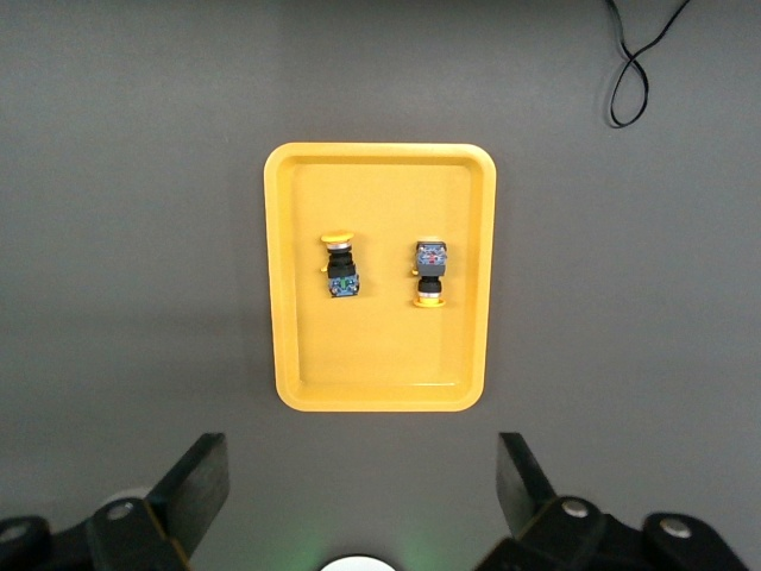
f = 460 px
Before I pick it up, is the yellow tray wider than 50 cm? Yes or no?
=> No
